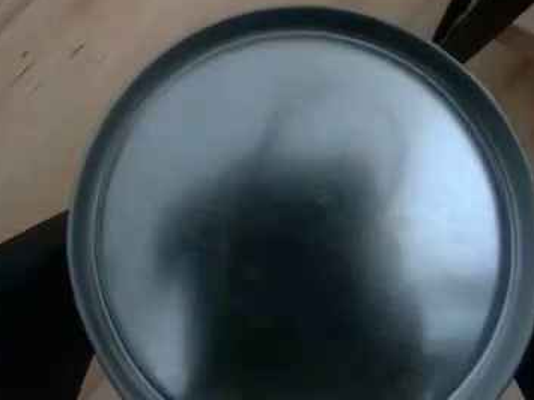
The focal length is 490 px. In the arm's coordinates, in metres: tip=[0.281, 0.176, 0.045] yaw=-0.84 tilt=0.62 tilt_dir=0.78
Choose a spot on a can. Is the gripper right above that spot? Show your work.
Can: at (309, 212)
Spot straight below the gripper: (302, 218)
Offset right in the picture ≈ -0.001 m
Offset up in the picture ≈ -0.002 m
Picture right, in the arm's axes = (cos(yaw), sin(yaw)) = (cos(-0.84), sin(-0.84)) = (0.667, -0.745)
Picture up, in the arm's axes = (-sin(yaw), cos(yaw)) = (0.745, 0.667)
Move = offset right × picture right + offset up × picture up = -0.001 × (0.667, -0.745) + (-0.002) × (0.745, 0.667) = (-0.002, -0.001) m
New position = tip + move = (0.281, 0.176) + (-0.002, -0.001) = (0.279, 0.175) m
Distance to move = √((-0.002)² + (-0.001)²) = 0.002 m
Lined up (within 0.02 m)? 0.002 < 0.02, so yes
